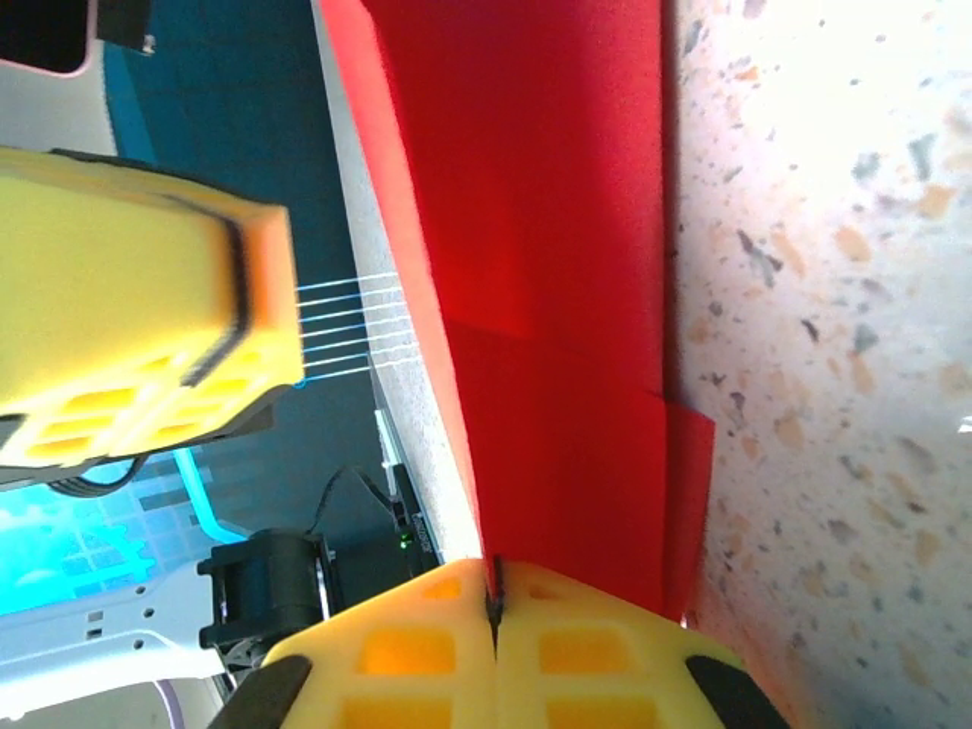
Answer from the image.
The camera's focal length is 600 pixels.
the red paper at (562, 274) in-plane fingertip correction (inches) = 0 right, 2 up
